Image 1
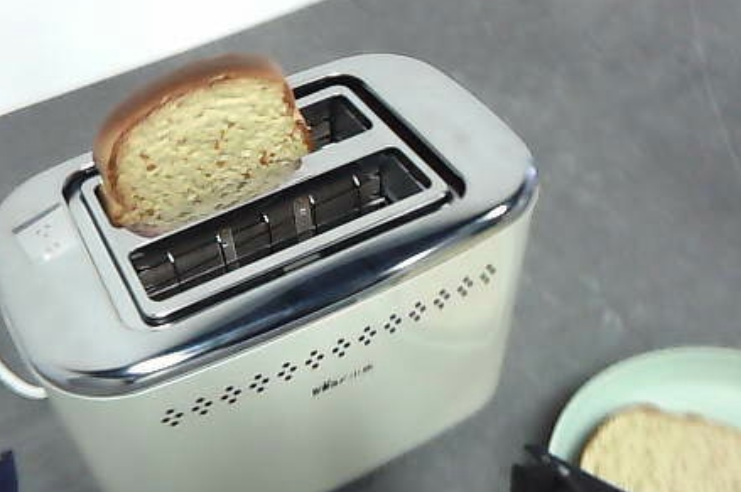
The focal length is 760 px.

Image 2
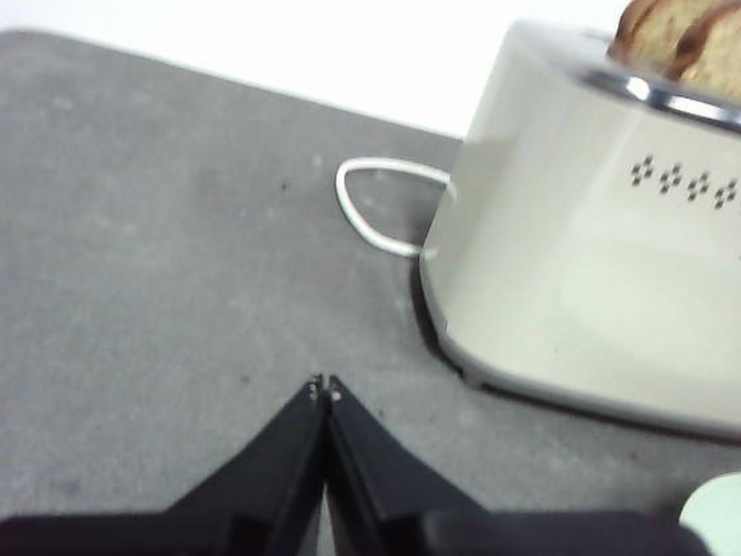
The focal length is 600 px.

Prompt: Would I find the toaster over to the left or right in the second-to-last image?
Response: Left.

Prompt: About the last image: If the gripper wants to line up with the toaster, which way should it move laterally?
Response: Right.

